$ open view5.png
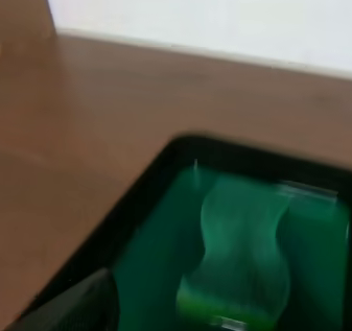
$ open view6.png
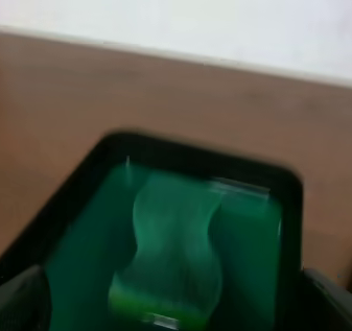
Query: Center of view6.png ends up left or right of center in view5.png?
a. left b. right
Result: b. right
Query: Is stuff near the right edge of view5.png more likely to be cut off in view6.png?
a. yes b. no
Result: b. no
